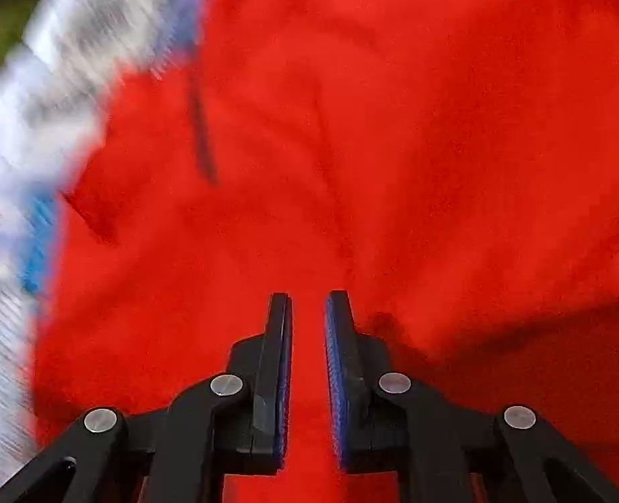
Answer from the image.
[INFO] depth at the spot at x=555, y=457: 56 mm.
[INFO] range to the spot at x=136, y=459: 66 mm.
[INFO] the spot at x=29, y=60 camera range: 537 mm.
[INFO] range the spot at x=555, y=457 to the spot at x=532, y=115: 164 mm.
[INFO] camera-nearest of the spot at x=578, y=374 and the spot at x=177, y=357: The spot at x=578, y=374.
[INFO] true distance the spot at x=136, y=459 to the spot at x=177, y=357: 209 mm.
